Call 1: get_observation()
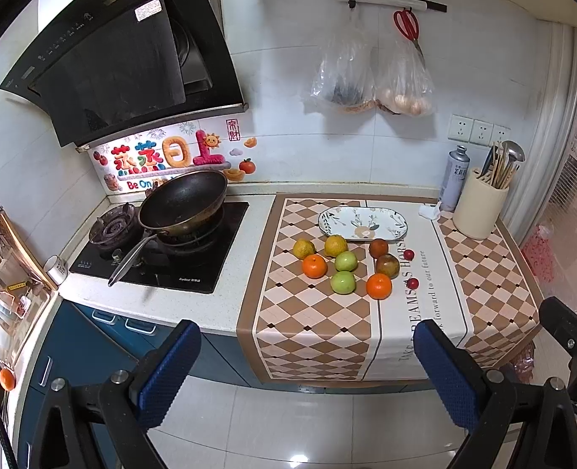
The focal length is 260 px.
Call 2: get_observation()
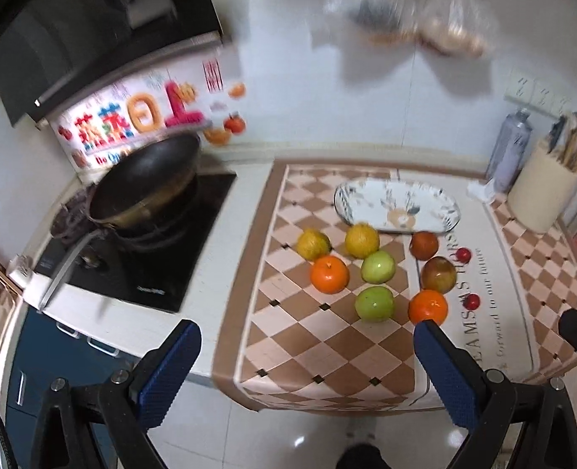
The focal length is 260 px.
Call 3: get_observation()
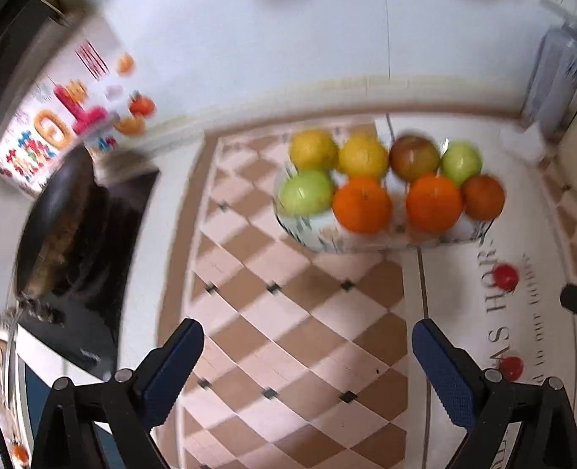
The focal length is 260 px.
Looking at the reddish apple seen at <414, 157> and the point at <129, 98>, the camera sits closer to the reddish apple seen at <414, 157>.
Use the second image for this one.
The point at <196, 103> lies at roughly 0.60 m from the camera.
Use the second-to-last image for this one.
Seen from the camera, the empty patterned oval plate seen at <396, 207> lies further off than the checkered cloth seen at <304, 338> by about 0.15 m.
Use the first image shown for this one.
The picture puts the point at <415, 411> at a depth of 0.93 m.
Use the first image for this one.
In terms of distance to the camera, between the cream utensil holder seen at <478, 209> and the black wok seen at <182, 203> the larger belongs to the black wok.
